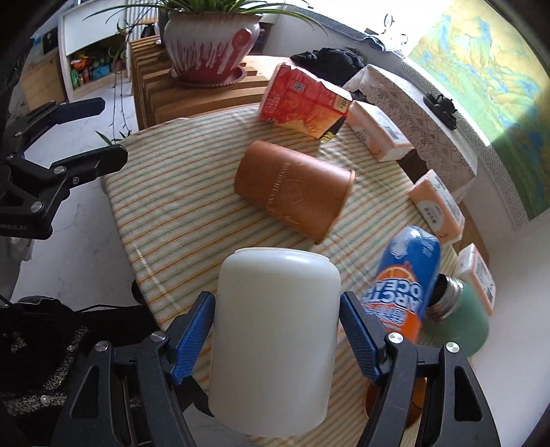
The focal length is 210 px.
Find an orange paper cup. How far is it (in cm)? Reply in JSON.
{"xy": [292, 193], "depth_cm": 15.3}
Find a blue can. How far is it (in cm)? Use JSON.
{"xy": [402, 285], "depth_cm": 14.7}
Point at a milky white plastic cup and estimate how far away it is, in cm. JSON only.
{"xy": [275, 340], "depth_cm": 8.5}
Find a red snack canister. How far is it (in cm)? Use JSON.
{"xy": [303, 100], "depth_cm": 19.7}
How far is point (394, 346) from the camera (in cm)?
6.5
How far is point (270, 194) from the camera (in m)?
0.16
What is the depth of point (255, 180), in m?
0.16
